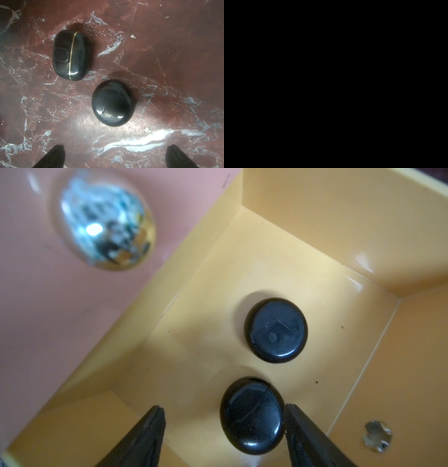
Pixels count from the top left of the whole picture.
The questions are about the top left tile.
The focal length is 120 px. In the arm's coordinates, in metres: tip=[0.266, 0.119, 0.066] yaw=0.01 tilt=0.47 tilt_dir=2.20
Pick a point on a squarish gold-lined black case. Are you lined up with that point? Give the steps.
Squarish gold-lined black case: at (71, 55)
Going straight down, the gripper lands at: (128, 121)
Error right in the picture ~ -0.058 m
Error up in the picture ~ 0.071 m
Picture right, in the arm's axes = (cos(yaw), sin(yaw)) = (cos(0.01), sin(0.01)) = (1.000, 0.010)
Picture up, in the arm's axes = (-sin(yaw), cos(yaw)) = (-0.010, 1.000)
Move = error right * picture right + error up * picture up = -0.058 * (1.000, 0.010) + 0.071 * (-0.010, 1.000) = (-0.059, 0.070) m
New position = tip + move = (0.266, 0.119) + (-0.059, 0.070) = (0.207, 0.189) m
Distance to move = sqrt((-0.059)**2 + 0.070**2) = 0.092 m
Lined up (within 0.02 m)? 0.092 >= 0.02, so no
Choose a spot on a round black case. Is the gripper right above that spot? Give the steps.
Round black case: at (113, 102)
Going straight down, the gripper lands at: (128, 121)
Error right in the picture ~ -0.013 m
Error up in the picture ~ 0.025 m
Picture right, in the arm's axes = (cos(yaw), sin(yaw)) = (cos(0.01), sin(0.01)) = (1.000, 0.010)
Picture up, in the arm's axes = (-sin(yaw), cos(yaw)) = (-0.010, 1.000)
Move = error right * picture right + error up * picture up = -0.013 * (1.000, 0.010) + 0.025 * (-0.010, 1.000) = (-0.013, 0.025) m
New position = tip + move = (0.266, 0.119) + (-0.013, 0.025) = (0.253, 0.144) m
Distance to move = sqrt((-0.013)**2 + 0.025**2) = 0.028 m
Lined up (within 0.02 m)? 0.028 >= 0.02, so no
